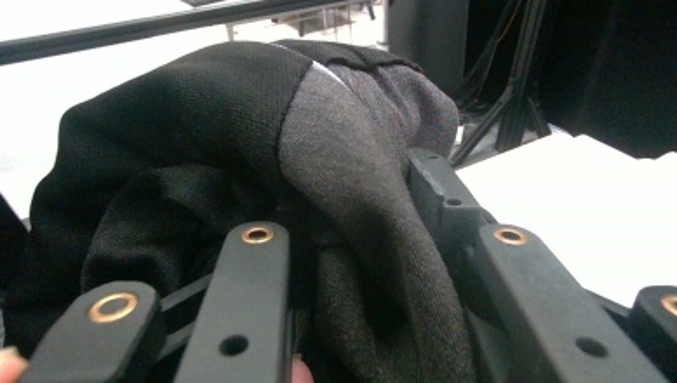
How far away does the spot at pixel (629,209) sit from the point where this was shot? 0.50 m.
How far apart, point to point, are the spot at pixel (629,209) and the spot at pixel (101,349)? 0.61 m.
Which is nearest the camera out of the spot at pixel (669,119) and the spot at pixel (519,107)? The spot at pixel (669,119).
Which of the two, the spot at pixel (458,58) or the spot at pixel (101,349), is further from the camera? The spot at pixel (458,58).
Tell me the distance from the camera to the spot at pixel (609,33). 1.26 m.
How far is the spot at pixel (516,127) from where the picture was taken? 1.56 m.
